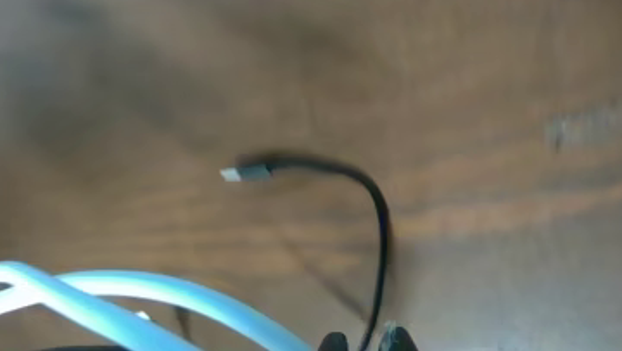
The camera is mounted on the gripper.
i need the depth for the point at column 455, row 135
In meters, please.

0.295

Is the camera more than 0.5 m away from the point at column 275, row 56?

no

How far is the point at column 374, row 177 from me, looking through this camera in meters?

0.318

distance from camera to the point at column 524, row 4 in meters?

0.281

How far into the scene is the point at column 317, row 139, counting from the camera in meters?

0.339

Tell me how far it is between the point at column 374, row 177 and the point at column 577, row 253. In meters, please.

0.115

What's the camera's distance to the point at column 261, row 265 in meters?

0.353

